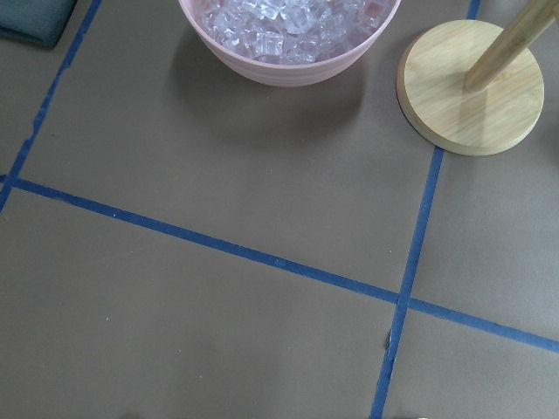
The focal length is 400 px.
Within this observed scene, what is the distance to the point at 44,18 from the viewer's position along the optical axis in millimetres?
429

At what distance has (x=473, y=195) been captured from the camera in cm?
40.2

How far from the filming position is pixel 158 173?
40.5cm

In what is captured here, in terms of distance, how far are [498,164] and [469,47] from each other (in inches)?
5.10

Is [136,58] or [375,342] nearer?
[375,342]

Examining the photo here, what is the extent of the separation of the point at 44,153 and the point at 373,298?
0.357 meters

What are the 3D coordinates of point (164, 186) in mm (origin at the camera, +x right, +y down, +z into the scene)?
(-115, -22, 402)

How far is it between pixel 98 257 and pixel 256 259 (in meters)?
0.151

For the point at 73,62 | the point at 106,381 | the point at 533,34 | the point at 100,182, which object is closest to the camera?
the point at 533,34

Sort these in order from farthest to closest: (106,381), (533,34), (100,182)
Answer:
1. (100,182)
2. (106,381)
3. (533,34)

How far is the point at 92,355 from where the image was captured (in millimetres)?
366

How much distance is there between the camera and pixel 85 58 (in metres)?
0.432

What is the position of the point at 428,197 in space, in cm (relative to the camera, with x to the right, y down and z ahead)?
(14.7, -1.0, 40.1)

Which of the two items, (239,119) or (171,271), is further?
(239,119)

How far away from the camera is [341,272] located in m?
0.385

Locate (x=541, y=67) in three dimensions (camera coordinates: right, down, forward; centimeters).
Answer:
(28.2, -15.2, 43.5)

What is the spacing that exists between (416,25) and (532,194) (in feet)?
0.713

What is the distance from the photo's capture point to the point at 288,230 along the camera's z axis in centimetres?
39.3

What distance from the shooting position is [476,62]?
15.69 inches

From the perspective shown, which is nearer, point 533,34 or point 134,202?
point 533,34

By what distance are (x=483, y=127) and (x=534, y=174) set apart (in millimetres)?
70

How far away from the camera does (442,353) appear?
36.9cm

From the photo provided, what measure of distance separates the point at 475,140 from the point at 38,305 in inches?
17.74
